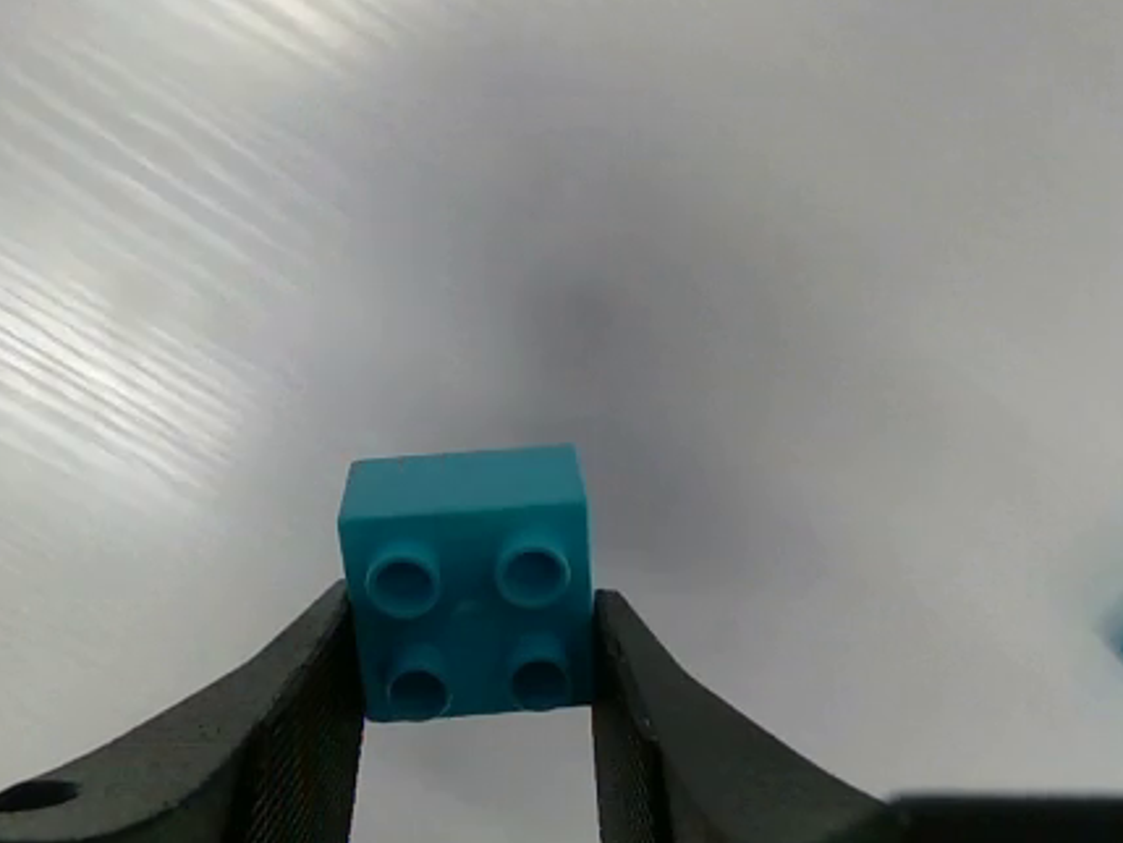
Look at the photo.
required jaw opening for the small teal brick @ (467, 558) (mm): 30
